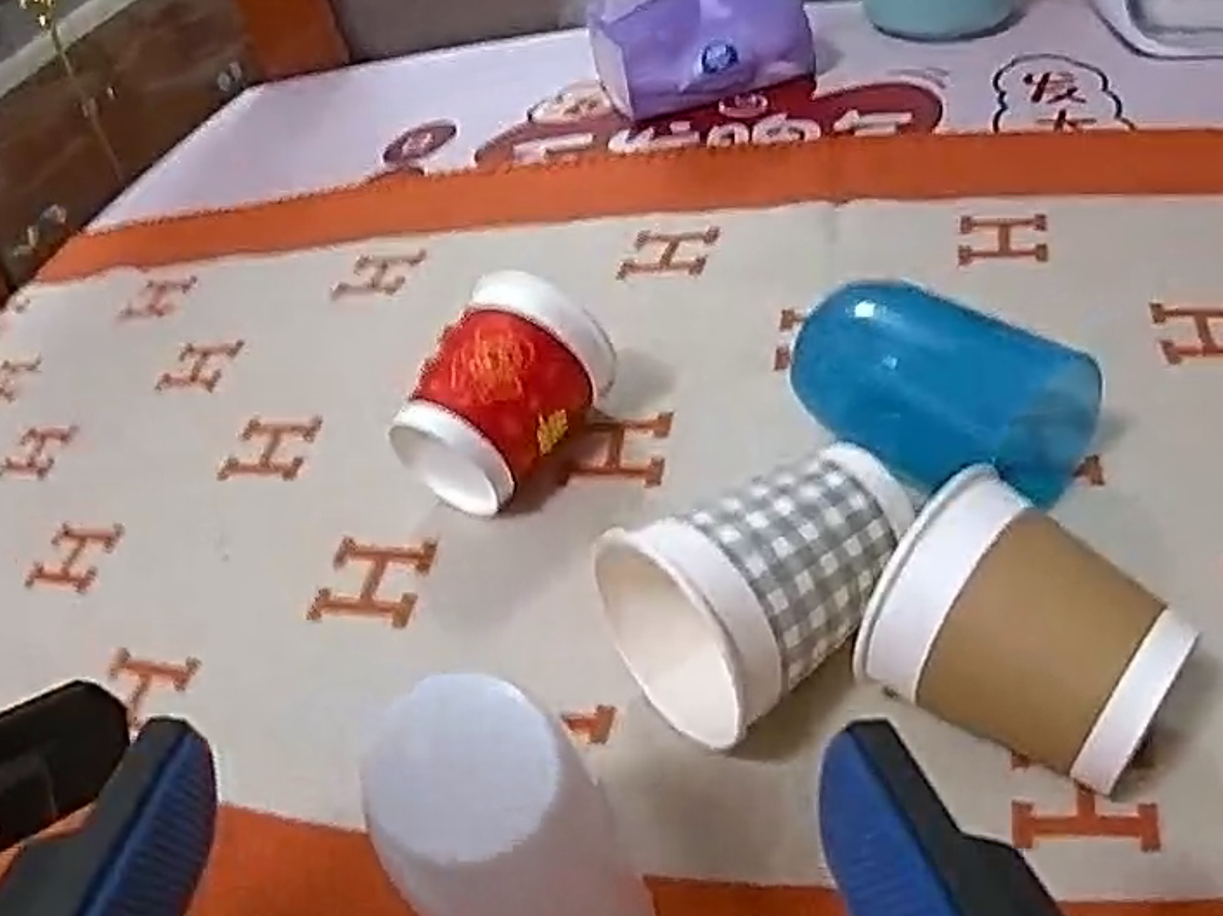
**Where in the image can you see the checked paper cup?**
(x=747, y=587)

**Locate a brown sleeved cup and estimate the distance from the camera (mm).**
(x=1033, y=648), 249mm

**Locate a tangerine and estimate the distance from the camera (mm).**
No tangerine visible.

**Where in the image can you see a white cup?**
(x=508, y=849)

